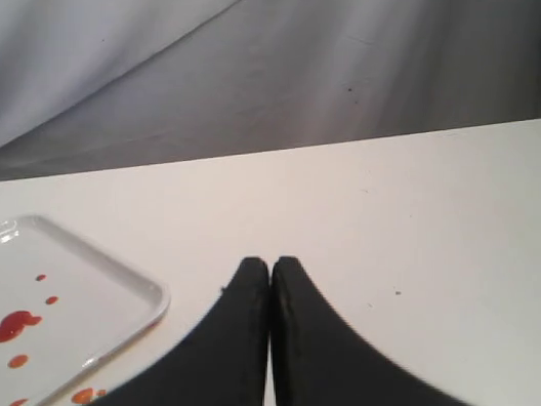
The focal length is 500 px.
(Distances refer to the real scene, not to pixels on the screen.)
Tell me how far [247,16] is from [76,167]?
1.713 feet

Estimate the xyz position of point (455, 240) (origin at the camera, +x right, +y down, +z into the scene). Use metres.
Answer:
(0.161, 0.032, 0.446)

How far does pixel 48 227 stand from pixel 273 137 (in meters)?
0.725

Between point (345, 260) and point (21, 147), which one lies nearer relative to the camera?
point (345, 260)

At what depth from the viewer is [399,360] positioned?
0.340m

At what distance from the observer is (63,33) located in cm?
101.2

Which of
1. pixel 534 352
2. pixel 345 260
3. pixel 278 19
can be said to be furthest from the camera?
pixel 278 19

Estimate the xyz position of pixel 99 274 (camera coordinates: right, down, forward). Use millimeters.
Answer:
(-151, 63, 451)

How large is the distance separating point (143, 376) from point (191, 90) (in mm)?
1091

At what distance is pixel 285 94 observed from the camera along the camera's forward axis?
3.753 feet

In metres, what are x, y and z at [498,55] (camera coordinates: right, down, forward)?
(0.515, -0.333, 1.146)

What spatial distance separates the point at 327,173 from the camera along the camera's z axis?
57.9cm

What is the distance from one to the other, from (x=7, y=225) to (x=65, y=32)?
617 mm

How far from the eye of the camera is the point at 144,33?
1.039 meters

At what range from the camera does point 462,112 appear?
3.950ft

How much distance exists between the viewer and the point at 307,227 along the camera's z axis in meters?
0.486

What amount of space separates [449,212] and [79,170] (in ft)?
3.039

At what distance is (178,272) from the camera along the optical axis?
445 millimetres

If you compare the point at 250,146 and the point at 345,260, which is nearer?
the point at 345,260

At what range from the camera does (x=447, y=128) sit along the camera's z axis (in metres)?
1.223

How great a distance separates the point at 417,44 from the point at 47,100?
81.9 cm

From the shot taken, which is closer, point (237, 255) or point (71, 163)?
point (237, 255)

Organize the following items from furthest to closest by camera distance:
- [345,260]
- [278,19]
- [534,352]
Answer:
1. [278,19]
2. [345,260]
3. [534,352]
